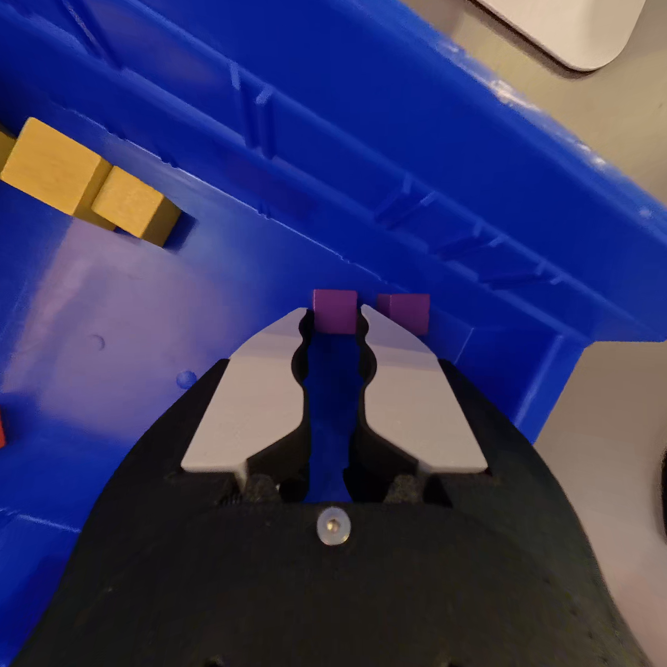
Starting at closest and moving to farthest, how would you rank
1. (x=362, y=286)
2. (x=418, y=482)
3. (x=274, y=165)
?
(x=418, y=482)
(x=274, y=165)
(x=362, y=286)

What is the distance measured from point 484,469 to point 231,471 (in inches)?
2.19

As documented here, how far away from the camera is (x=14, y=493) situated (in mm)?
135

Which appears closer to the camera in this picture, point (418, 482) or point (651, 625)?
point (418, 482)

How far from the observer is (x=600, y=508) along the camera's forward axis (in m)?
0.198

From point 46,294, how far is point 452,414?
0.175 metres

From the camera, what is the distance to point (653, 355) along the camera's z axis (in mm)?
190

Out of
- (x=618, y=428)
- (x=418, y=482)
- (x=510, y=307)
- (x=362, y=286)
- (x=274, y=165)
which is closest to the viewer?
(x=418, y=482)

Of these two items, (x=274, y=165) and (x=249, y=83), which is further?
(x=274, y=165)

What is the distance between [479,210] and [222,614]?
0.095 meters

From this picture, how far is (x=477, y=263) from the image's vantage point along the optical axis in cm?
9.7

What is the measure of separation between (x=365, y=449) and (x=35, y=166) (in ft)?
0.487

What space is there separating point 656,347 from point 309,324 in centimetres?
23.9

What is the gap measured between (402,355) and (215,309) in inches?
3.77

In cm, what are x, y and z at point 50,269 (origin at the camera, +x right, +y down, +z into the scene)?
(-12.8, -2.9, 12.6)

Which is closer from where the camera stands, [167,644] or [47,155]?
[167,644]

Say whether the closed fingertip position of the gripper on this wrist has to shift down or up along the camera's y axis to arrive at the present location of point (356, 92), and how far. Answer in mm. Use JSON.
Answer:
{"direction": "up", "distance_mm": 38}

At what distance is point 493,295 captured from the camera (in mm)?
113

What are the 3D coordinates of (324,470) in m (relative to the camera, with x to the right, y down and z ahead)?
(-0.005, 0.079, 0.161)

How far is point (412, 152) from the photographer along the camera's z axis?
2.52 inches

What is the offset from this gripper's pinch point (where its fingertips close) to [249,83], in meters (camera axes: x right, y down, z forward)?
(-0.020, -0.047, -0.078)

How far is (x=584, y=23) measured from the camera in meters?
0.152

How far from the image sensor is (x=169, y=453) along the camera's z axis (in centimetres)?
6.4

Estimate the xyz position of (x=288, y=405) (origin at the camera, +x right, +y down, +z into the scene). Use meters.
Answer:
(-0.012, 0.020, 0.076)

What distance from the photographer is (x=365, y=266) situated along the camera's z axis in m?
0.144

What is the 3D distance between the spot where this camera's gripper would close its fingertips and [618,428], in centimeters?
21.5

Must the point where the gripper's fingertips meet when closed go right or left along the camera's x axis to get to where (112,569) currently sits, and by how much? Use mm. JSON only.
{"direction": "left", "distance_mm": 38}
